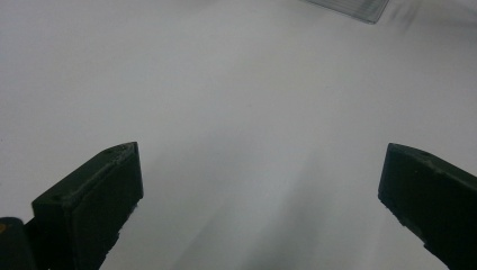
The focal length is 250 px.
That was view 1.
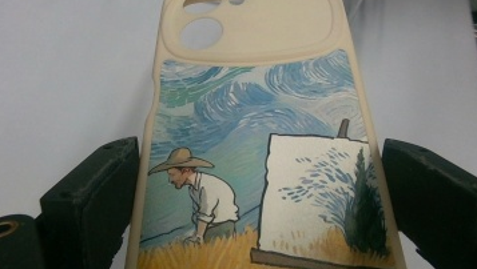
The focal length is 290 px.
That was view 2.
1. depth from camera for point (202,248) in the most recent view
~7.3cm.
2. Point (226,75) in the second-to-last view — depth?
~21.8cm.
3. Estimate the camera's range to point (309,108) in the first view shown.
~20.0cm.
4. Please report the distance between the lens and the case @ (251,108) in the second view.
~9.0cm.
